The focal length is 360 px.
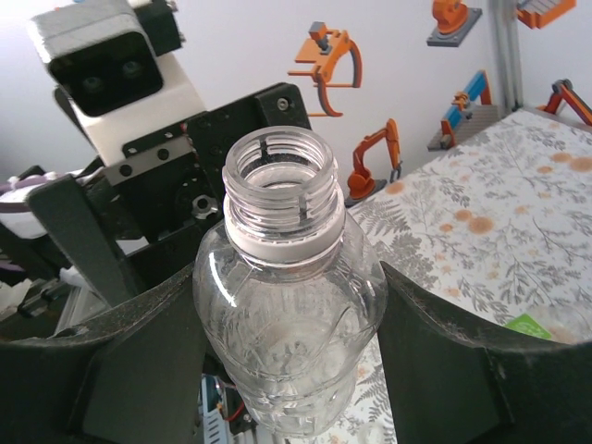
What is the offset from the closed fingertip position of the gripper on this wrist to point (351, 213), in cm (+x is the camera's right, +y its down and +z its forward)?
(12.1, -3.5, 65.5)

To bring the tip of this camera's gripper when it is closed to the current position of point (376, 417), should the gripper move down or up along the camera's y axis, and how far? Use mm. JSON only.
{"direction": "down", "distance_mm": 240}

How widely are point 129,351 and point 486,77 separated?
942mm

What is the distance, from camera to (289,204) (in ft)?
0.27

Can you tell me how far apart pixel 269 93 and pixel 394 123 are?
0.69 m

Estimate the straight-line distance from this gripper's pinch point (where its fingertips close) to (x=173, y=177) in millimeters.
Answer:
88

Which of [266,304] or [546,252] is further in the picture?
[546,252]

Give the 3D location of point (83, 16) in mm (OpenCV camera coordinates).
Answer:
(-87, -83, 147)

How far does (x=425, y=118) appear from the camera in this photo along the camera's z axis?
831 millimetres

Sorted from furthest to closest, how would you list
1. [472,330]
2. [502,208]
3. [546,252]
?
[502,208]
[546,252]
[472,330]

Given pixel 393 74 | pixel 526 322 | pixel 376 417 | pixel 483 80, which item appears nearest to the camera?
pixel 526 322

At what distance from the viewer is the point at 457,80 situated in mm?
802

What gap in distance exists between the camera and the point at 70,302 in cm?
108.3

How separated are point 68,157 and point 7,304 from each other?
0.81m

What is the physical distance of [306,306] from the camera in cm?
9.7

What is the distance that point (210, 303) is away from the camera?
0.345ft

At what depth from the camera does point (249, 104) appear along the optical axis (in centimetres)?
18.7

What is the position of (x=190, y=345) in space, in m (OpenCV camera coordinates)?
(-0.033, 0.038, 0.111)

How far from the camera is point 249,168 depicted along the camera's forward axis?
0.10 meters

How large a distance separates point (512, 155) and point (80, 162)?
835 millimetres

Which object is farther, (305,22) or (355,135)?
(355,135)

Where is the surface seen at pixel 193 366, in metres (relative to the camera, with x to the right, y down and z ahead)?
(-0.033, 0.046, 0.114)

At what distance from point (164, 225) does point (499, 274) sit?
514mm

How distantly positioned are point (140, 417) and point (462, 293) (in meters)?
0.55

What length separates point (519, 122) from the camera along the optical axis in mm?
770

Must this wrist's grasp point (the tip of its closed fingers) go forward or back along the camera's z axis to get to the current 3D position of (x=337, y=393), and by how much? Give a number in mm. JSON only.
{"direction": "back", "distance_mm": 29}

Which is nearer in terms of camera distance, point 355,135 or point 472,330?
point 472,330
